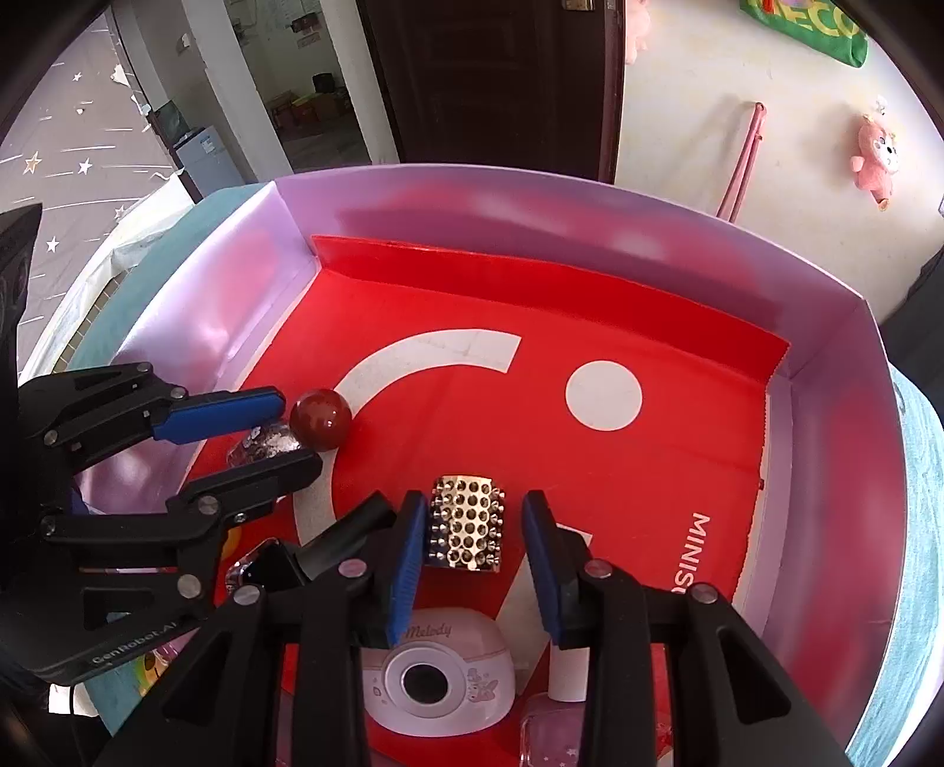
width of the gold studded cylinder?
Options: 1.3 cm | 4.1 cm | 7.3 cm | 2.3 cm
2.3 cm
